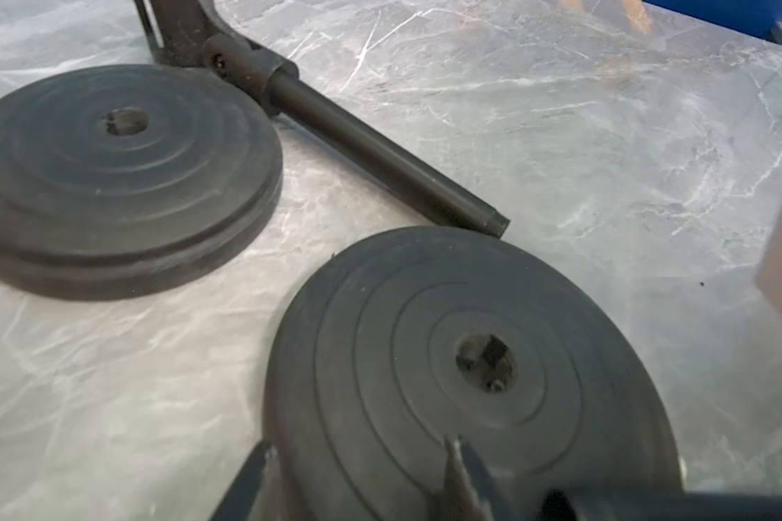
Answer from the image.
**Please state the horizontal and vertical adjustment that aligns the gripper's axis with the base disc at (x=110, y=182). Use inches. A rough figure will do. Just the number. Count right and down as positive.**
[-3, -1]

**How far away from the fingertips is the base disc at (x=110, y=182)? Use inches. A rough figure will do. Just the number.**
4

